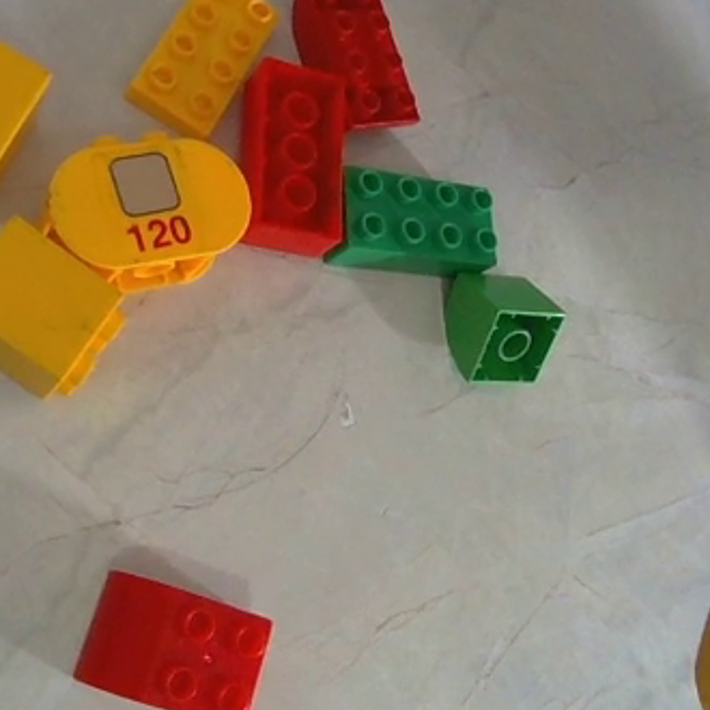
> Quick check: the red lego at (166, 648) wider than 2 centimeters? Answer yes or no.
yes
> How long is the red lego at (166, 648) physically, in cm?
About 5.1 centimeters, I think.
